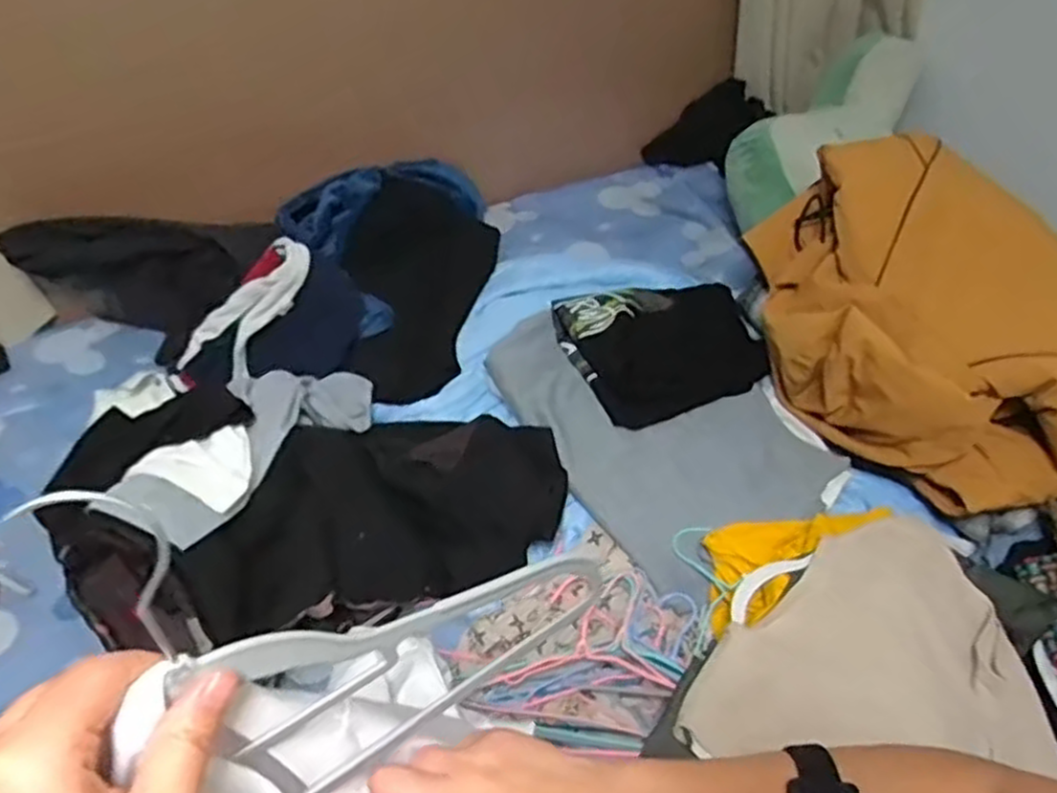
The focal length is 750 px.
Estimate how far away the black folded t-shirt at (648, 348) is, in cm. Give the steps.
Edges: (580, 372), (746, 316)
Actual span ≈ 27.8 cm
Span in pixels = √((746 - 580)² + (372 - 316)²) = 175 px
Distance from the camera = focal length · actual span / span in pixels = 750 · 27.8 / 175 = 119.1 cm
